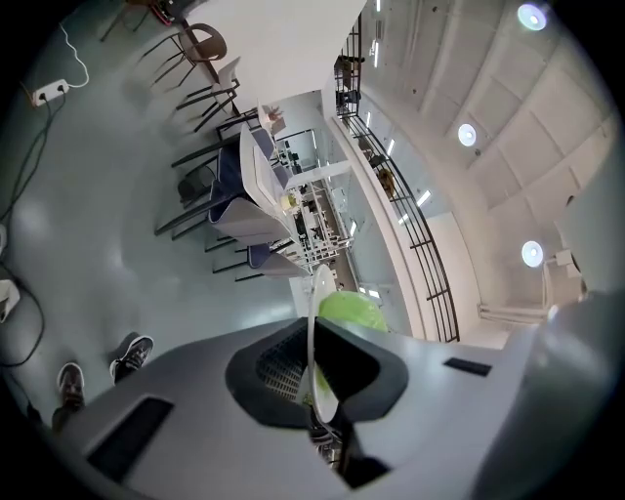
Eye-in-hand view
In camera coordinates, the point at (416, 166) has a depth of 427.7 centimeters.
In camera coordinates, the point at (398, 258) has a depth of 301.7 centimeters.
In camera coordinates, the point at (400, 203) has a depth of 360.1 centimeters.
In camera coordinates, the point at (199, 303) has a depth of 93.3 centimeters.
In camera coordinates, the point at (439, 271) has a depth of 295.4 centimeters.
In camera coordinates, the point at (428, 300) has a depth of 286.3 centimeters.
